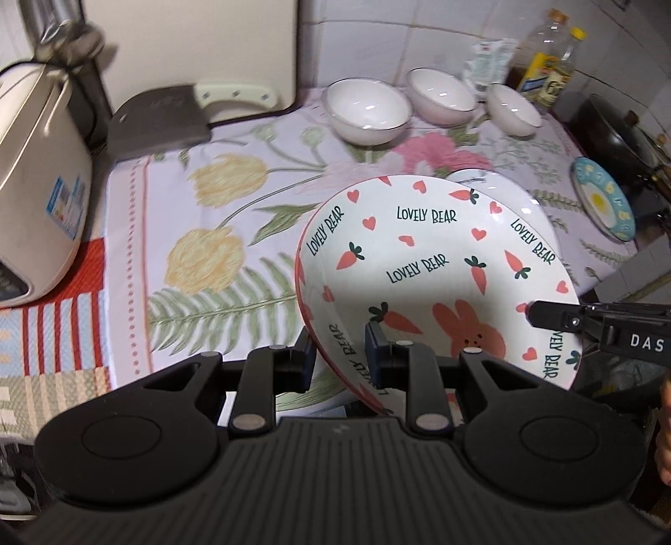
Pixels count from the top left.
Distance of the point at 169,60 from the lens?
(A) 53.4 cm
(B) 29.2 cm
(B)
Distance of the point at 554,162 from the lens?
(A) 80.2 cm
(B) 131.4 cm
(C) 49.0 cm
(C)
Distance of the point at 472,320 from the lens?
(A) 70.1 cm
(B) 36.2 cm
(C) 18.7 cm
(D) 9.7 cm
(C)
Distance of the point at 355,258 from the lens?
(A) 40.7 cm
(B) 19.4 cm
(B)
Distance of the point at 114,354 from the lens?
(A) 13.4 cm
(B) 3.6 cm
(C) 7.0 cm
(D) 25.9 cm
(D)
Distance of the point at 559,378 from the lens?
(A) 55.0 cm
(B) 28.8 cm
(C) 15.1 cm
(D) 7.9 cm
(C)
